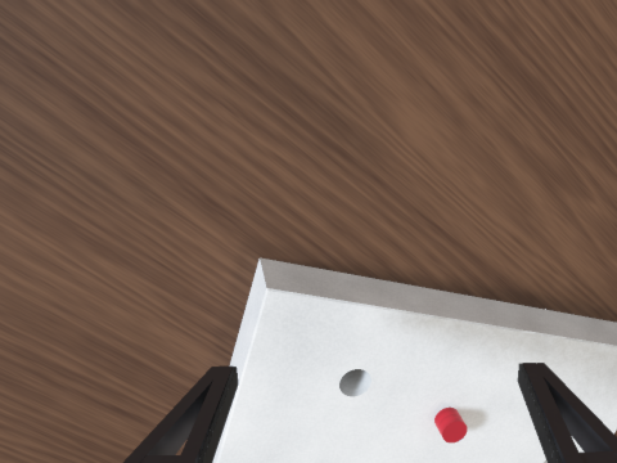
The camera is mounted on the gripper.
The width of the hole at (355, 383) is 0.9 centimetres.
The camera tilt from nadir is 24°.
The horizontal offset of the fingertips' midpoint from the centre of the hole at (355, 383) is 3.4 centimetres.
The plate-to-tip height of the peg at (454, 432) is 0.7 centimetres.
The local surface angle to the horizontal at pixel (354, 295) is 90°.
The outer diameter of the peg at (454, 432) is 0.8 centimetres.
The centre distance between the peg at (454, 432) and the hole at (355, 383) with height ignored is 3.5 centimetres.
